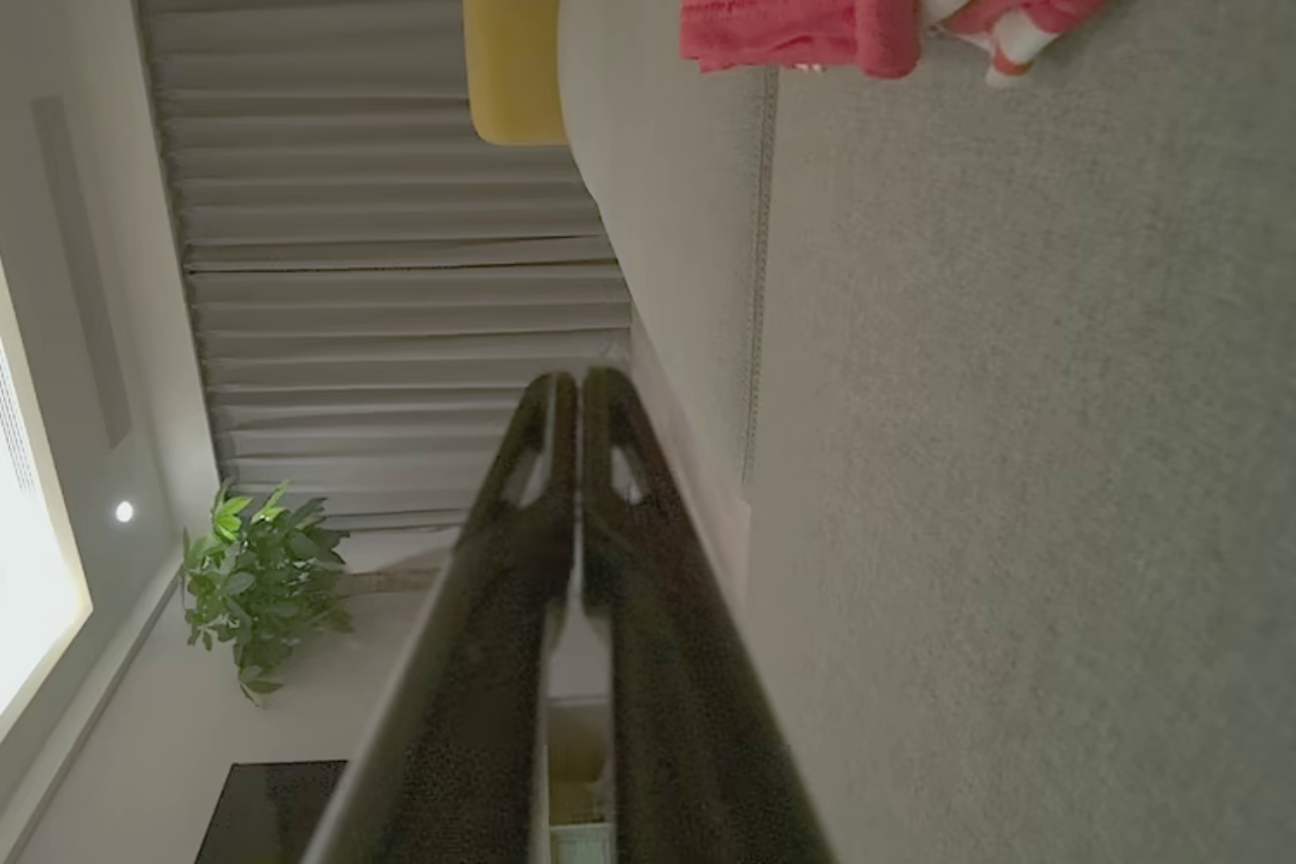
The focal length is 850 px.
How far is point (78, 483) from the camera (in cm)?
347.7
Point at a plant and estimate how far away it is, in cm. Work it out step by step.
Pixel: (259, 575)
Endpoints: (187, 601), (335, 584)
Size in pixels = √((335 - 187)² + (601 - 584)²) = 149 px
Real size ≈ 56.7 cm
Distance from the camera = focal length · real size / size in pixels = 850 · 56.7 / 149 = 323.5 cm
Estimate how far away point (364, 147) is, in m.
3.692
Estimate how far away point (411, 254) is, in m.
3.855
